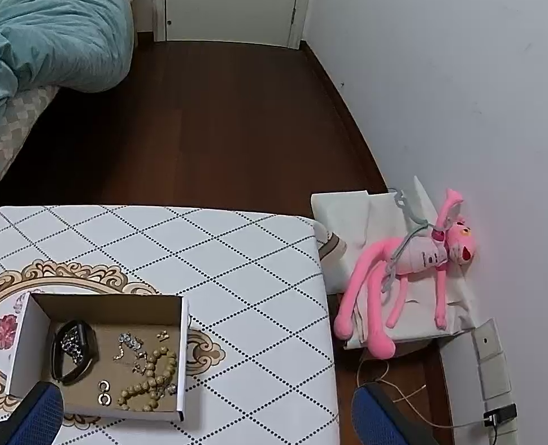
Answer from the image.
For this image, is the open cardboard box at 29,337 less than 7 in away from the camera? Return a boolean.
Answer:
False
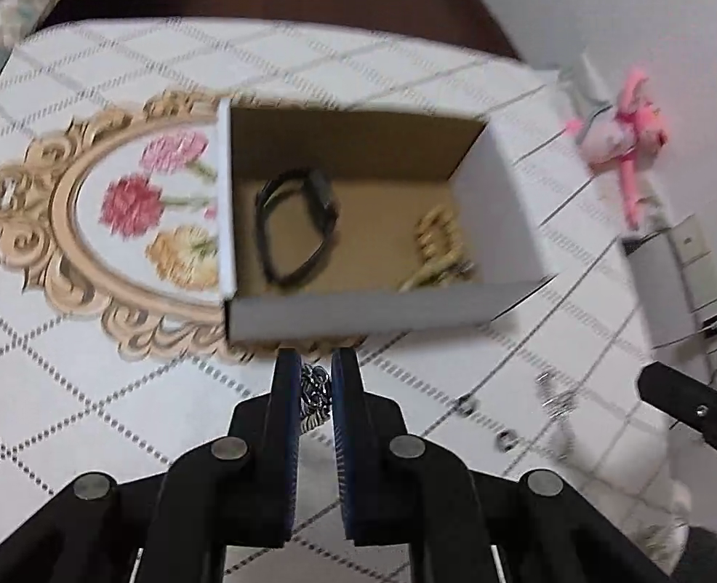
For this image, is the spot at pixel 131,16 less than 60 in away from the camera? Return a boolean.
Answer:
True
